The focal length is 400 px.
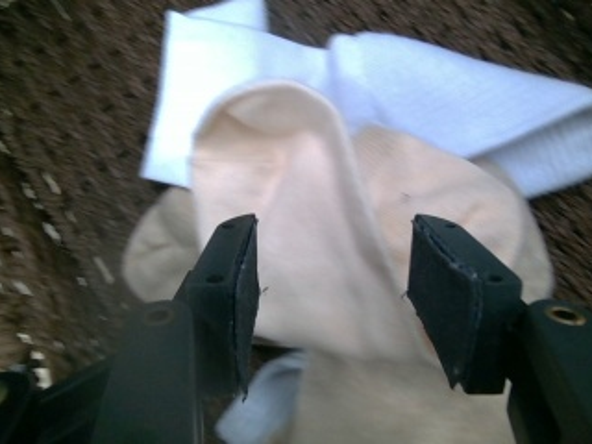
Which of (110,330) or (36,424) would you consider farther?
(110,330)

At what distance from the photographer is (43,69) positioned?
8.12 inches

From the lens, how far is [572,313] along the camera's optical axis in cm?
6.6

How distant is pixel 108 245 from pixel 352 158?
12.4 cm

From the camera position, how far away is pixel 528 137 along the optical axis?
14.9 centimetres

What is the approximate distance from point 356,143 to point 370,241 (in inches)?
1.61

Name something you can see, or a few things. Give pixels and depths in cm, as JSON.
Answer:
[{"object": "beige sock", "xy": [324, 202], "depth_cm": 14.1}, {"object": "white sock", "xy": [463, 102], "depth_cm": 14.9}]

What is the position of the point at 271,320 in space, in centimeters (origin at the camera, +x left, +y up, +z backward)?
(0.9, -3.7, -14.9)

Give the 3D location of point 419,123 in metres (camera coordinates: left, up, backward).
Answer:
(-0.048, 0.038, -0.155)

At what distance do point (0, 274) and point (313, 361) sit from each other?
0.115 m

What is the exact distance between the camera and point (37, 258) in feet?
0.503

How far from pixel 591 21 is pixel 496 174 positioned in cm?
8.9

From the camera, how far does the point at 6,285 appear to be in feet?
0.451

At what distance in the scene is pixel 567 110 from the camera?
0.139 meters

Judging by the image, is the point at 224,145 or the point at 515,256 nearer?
the point at 515,256

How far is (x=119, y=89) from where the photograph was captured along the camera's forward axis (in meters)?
0.199

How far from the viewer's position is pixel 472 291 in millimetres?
71
